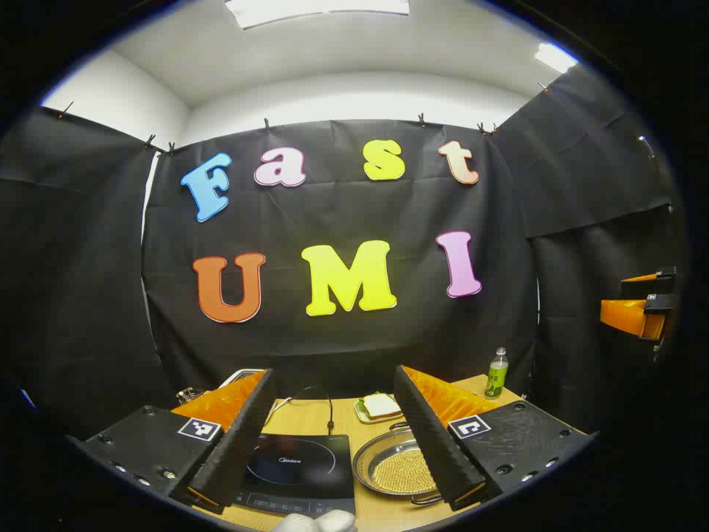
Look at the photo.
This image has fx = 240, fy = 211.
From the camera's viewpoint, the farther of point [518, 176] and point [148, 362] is point [518, 176].
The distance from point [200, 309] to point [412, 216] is 0.968 m.
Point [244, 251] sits 0.855 m from the camera.
